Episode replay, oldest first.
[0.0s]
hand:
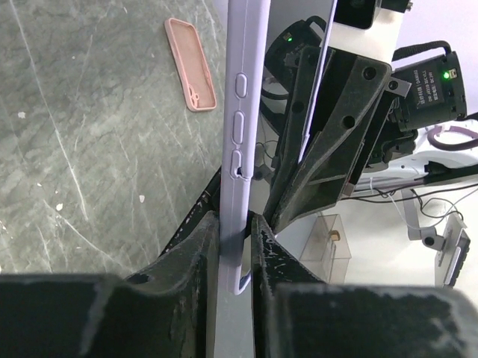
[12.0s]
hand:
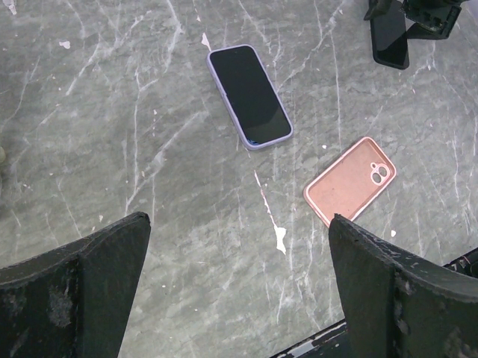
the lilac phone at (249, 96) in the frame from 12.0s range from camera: 44.1 cm
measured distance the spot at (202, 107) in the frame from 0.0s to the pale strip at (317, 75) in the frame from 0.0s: 38.8 cm
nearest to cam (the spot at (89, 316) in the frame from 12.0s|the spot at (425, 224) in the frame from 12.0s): the spot at (89, 316) in the frame from 12.0s
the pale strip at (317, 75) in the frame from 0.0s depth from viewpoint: 20.3 cm
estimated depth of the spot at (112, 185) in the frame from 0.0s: 38.6 cm
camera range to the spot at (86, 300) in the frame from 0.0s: 3.4 cm
